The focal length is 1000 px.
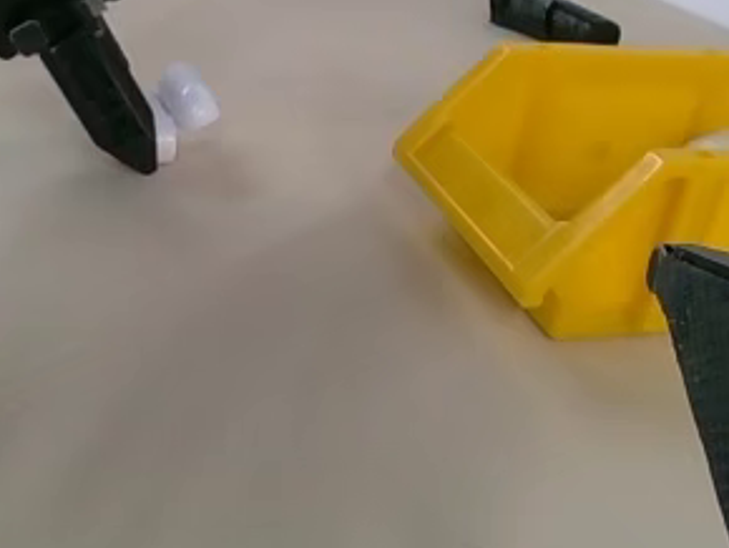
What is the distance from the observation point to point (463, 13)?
791 mm

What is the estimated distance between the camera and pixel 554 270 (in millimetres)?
344

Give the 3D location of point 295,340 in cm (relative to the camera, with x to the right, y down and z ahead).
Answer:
(-2.5, 2.3, 35.2)

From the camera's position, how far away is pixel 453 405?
33.5 centimetres

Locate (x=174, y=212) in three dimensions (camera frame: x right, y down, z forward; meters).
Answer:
(-0.083, -0.027, 0.423)

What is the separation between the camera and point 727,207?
0.354 m

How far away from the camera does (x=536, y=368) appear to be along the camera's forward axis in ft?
1.194

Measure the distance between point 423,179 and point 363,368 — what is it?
104 mm

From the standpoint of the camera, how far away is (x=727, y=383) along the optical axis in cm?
9.3

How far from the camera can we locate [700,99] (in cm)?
47.7

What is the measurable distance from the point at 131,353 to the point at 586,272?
0.517 ft

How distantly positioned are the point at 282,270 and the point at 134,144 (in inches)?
3.65

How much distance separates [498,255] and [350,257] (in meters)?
0.072

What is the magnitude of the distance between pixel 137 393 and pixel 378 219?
168mm

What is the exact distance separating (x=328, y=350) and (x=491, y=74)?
151 mm

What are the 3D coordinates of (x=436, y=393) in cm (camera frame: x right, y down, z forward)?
(2.3, 4.0, 33.9)

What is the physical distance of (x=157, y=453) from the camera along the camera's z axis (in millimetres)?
288

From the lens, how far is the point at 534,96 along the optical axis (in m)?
0.438
